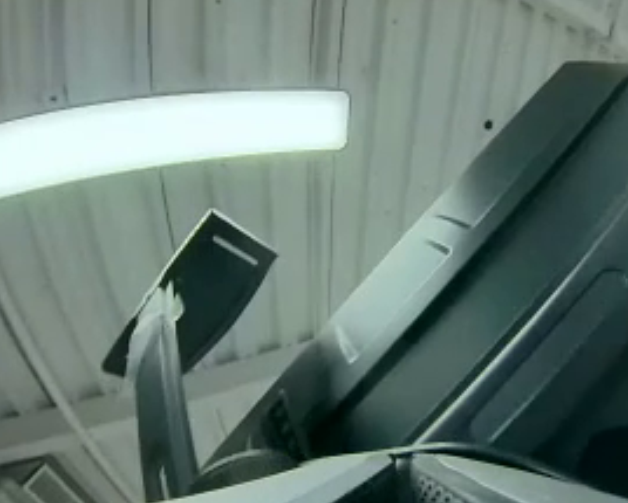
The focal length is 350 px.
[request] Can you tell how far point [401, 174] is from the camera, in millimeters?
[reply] 1749 mm from the camera.
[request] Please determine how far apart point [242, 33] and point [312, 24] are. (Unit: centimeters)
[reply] Approximately 28.0 cm.
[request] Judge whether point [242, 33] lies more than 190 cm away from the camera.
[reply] No.
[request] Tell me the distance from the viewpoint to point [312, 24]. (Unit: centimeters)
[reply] Point [312, 24] sits about 130.9 cm away.
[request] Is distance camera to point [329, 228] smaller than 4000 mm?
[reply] Yes.
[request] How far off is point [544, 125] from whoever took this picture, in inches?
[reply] About 11.4 in from the camera.
